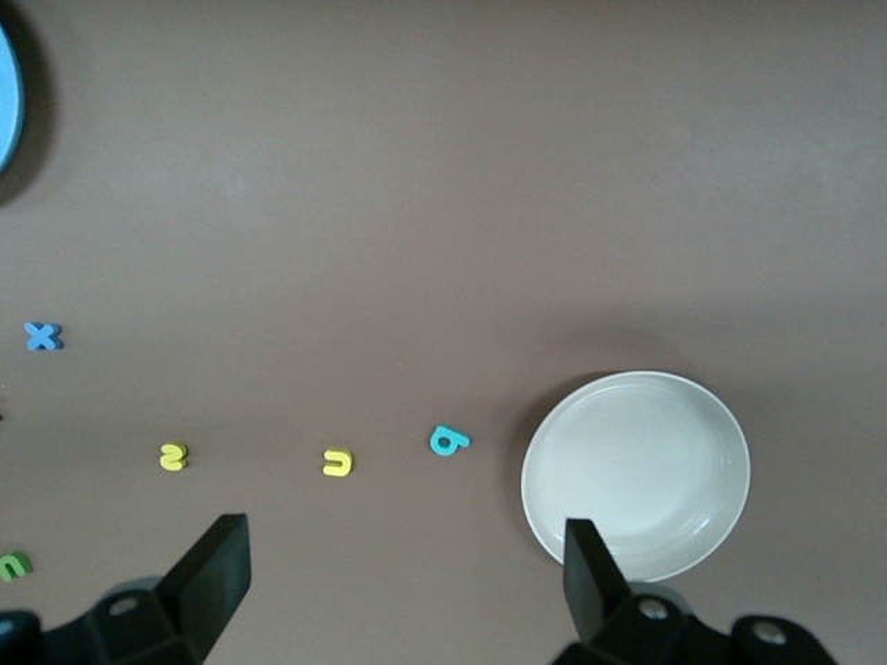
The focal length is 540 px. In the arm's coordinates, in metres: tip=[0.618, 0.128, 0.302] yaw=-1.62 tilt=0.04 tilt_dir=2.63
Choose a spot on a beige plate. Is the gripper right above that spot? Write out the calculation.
Beige plate: pixel (635, 474)
Spot straight below the gripper: (437, 349)
Gap right in the image ≈ 0.177 m
Gap up in the image ≈ -0.115 m
Image right, in the arm's axes = (cos(yaw), sin(yaw)) = (cos(-1.62), sin(-1.62)) = (-0.049, -0.999)
Image up, in the arm's axes = (-sin(yaw), cos(yaw)) = (0.999, -0.049)
Move = gap right × image right + gap up × image up = 0.177 × (-0.049, -0.999) + (-0.115) × (0.999, -0.049) = (-0.124, -0.171) m
Goal = tip + move = (0.618, 0.128) + (-0.124, -0.171) = (0.494, -0.043) m
Length of the move = √((-0.124)² + (-0.171)²) = 0.211 m
Lined up (within 0.02 m)? 0.211 ≥ 0.02, so no
